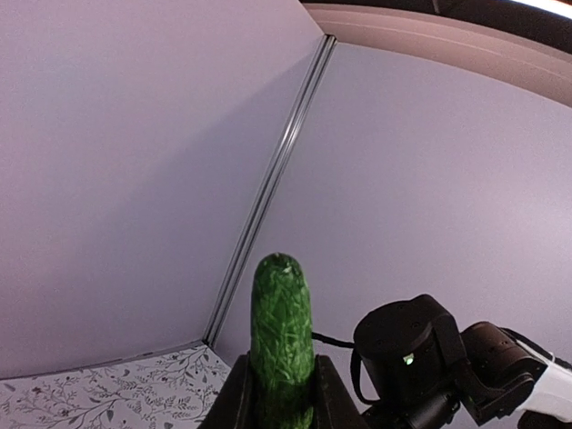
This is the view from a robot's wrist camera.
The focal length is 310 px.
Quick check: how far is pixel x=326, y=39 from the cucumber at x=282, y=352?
The direct distance between pixel x=326, y=39 and the cucumber at x=282, y=352 works out to 85.0 centimeters.
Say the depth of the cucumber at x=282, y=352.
Looking through the camera, the cucumber at x=282, y=352 is about 7.9 centimeters away.
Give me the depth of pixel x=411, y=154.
The distance from the camera to pixel x=411, y=154 is 63.4 centimeters.
